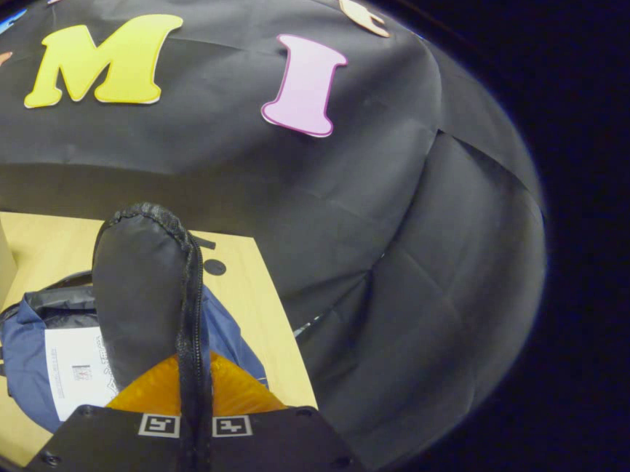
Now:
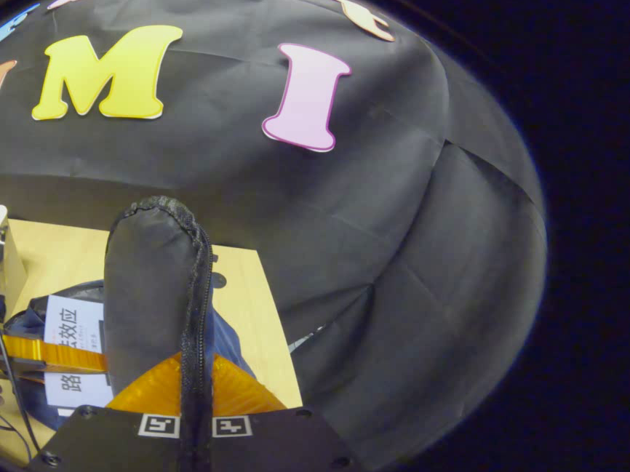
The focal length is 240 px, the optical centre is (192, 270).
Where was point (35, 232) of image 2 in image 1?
[25, 223]
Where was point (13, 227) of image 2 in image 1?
[2, 218]
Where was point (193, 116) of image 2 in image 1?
[191, 100]
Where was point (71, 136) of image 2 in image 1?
[65, 123]
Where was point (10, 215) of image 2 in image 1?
[0, 204]
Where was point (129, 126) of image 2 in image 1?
[125, 111]
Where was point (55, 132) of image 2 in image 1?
[48, 119]
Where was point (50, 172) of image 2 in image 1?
[42, 160]
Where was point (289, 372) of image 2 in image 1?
[295, 357]
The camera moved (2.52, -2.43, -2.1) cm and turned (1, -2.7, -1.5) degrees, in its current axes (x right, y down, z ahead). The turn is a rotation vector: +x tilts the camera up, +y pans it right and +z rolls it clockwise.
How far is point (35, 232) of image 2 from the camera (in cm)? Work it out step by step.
Same point in image 1: (25, 223)
Lens distortion: too large to triangulate
Depth ≈ 62.0 cm
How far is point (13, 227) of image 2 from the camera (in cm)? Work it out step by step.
Same point in image 1: (2, 218)
Lens distortion: too large to triangulate
Depth ≈ 61.9 cm
